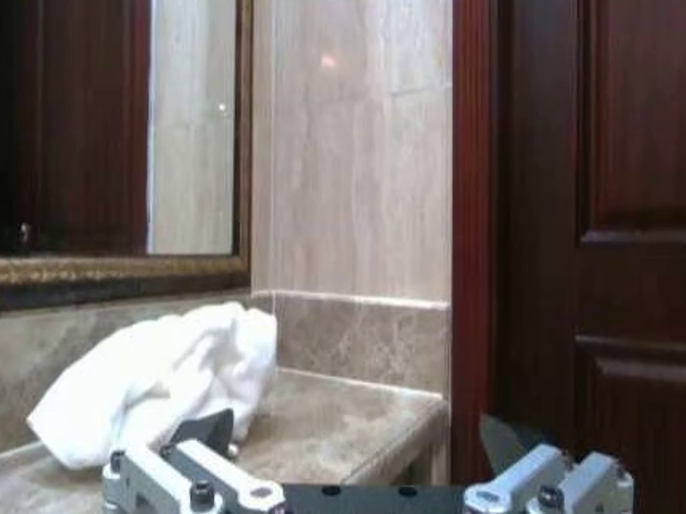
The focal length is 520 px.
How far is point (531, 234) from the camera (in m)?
0.937
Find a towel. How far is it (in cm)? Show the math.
Pixel: (162, 372)
Edge pixels: (37, 405), (274, 365)
Span in the image = sqrt((274 - 37)**2 + (405 - 365)**2) = 240 px
Actual span ~ 26.9 cm
Distance = focal length * actual span / span in the image = 520 * 26.9 / 240 = 58.3 cm
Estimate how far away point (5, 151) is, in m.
1.563
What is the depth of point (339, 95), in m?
1.017
